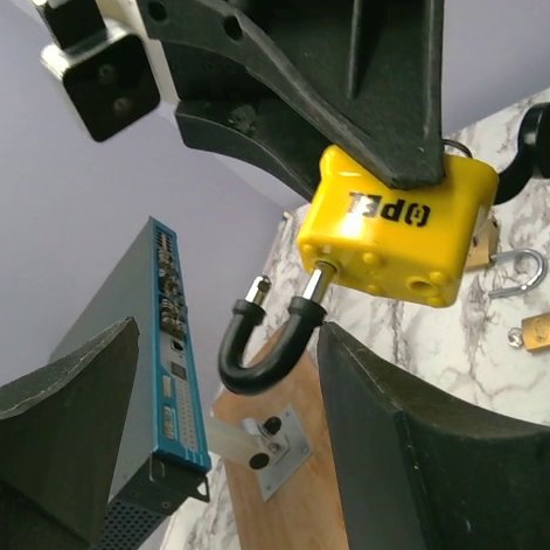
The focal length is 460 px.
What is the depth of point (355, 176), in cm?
12.8
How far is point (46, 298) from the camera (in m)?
0.758
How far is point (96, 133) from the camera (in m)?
0.216
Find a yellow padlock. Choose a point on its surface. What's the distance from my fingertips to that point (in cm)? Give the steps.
Where the fingertips would meet: at (227, 333), depth ≈ 14.9 cm
Yellow padlock: at (392, 243), depth ≈ 11.7 cm
Ahead = object depth - fingertip depth = 11.7 - 14.9 = -3.2 cm
Right of the fingertips ≈ 4.4 cm
Down from the fingertips ≈ -2.7 cm
Straight-line distance = sqrt(ahead^2 + right^2 + down^2) = sqrt((-3.2)^2 + 4.4^2 + (-2.7)^2) = 6.1 cm
